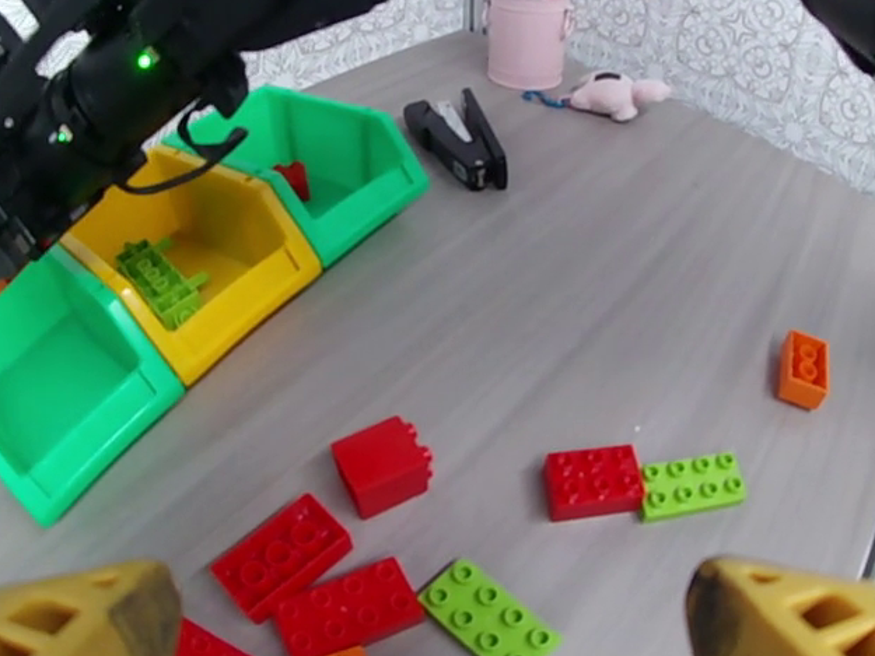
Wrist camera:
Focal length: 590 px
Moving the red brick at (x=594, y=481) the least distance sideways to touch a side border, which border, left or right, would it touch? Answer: Right.
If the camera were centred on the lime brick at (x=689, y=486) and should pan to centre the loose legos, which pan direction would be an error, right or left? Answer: Right.
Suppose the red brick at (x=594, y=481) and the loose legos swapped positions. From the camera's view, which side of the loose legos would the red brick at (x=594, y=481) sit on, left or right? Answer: Left.
